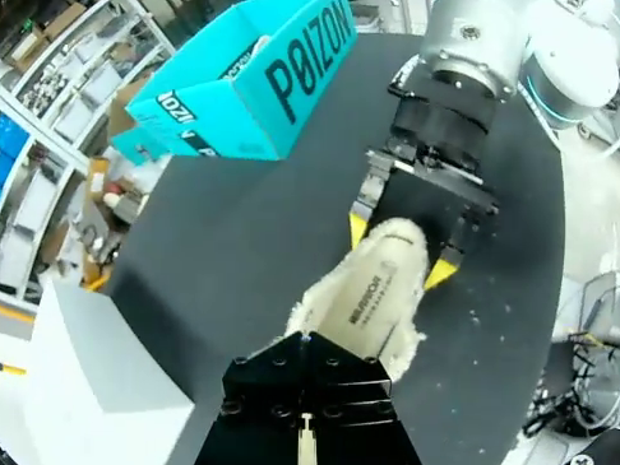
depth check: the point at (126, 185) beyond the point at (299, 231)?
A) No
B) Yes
B)
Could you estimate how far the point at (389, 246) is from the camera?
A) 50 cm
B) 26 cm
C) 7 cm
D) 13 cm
B)
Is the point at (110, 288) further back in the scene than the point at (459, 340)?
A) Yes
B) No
A)
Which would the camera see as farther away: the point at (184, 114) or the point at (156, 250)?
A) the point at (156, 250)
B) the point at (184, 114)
A)
